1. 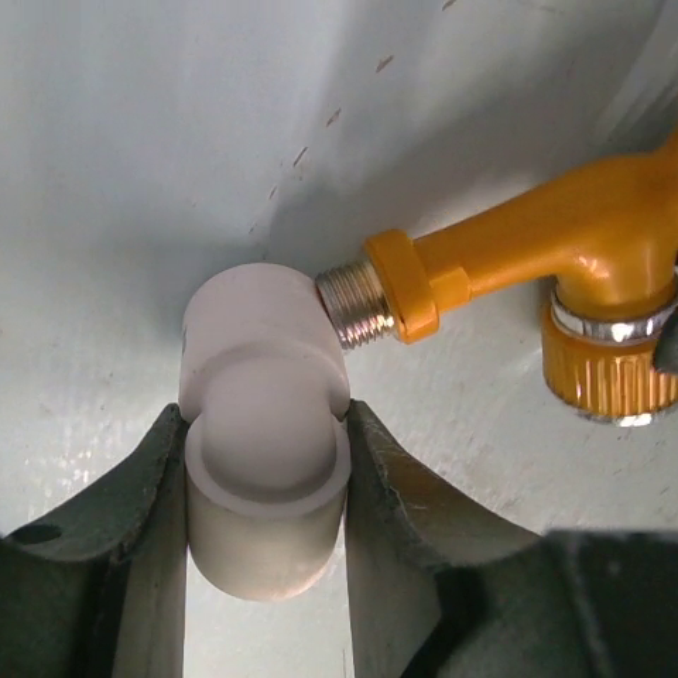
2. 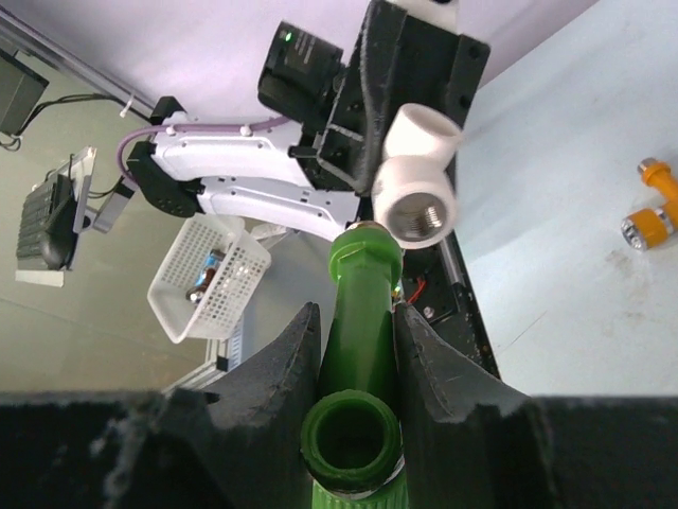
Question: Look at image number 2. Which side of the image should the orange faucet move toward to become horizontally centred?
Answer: left

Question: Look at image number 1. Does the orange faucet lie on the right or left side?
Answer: right

